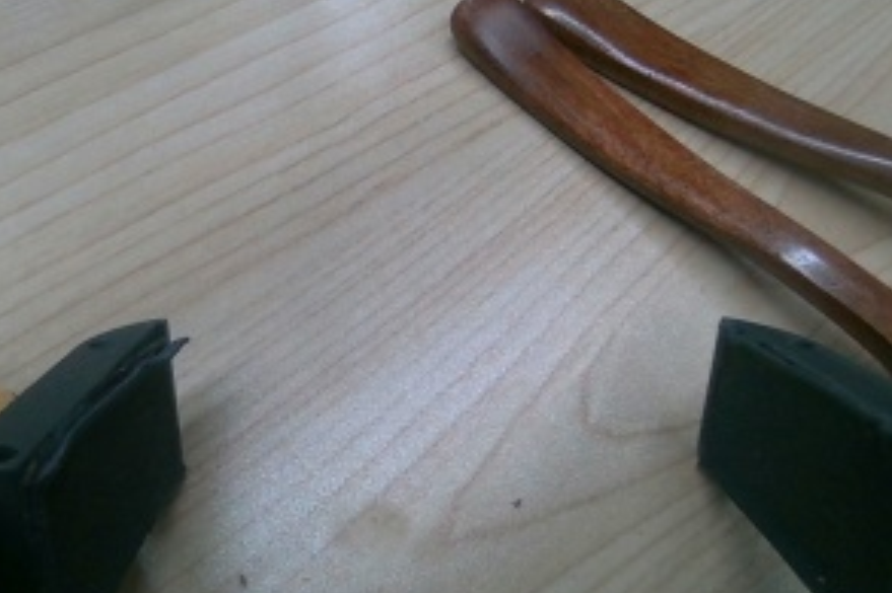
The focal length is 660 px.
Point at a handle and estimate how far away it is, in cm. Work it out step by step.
Position in the image: (616, 38)
Edges: (758, 151), (787, 94)
Apparent size = sqrt((787 - 758)^2 + (151 - 94)^2) = 64 px
Actual size ≈ 1.2 cm
Distance from the camera = focal length * actual size / apparent size = 660 * 1.2 / 64 = 12.4 cm
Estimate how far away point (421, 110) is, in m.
0.136
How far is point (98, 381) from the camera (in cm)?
6.9
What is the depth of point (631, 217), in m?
0.123
